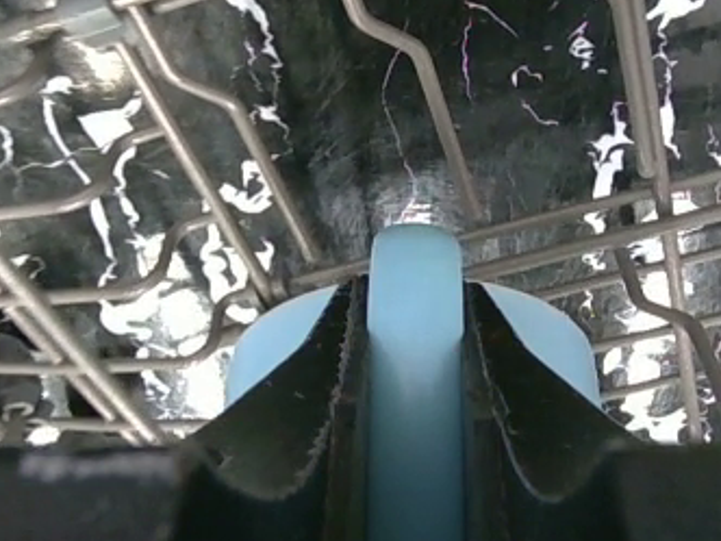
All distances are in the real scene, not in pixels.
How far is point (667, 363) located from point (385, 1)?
183 mm

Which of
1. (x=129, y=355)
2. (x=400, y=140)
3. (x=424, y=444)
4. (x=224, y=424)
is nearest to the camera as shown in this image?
(x=224, y=424)

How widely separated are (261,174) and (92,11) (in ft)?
0.299

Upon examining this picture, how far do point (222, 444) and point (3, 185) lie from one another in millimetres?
203

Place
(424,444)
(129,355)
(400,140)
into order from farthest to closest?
(129,355) > (400,140) > (424,444)

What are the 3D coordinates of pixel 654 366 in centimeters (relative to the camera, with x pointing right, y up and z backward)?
(11.1, -3.6, -31.7)

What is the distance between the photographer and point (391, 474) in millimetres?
107

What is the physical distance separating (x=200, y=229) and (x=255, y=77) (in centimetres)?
6.0

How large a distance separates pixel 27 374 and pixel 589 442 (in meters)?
0.250

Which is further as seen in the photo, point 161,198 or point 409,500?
point 161,198

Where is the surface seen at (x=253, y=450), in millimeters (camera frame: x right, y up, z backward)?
(-10, -16, -80)

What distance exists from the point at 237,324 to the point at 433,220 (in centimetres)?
8.1

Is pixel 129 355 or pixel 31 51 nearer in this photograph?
pixel 31 51

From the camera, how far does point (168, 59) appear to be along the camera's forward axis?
18.3cm

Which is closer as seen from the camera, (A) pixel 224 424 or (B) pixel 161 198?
(A) pixel 224 424

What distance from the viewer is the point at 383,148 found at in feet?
0.808

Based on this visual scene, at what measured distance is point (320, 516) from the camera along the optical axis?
0.062 m

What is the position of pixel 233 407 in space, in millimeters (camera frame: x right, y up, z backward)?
(-13, -14, -94)

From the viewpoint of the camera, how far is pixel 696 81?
229 mm

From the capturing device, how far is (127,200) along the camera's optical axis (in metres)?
0.262

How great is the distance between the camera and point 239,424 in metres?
0.087

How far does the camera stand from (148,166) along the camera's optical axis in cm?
25.2

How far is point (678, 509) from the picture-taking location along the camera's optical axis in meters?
0.033
